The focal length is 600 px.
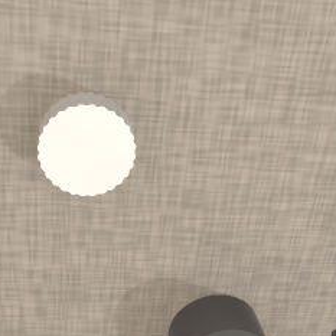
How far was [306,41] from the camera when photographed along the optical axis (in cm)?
23.3

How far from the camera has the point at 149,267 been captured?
26.4 centimetres

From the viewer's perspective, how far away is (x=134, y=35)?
22.3 cm

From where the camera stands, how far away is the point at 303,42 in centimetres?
23.4

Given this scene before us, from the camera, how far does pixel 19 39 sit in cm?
21.7

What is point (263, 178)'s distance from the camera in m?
0.254

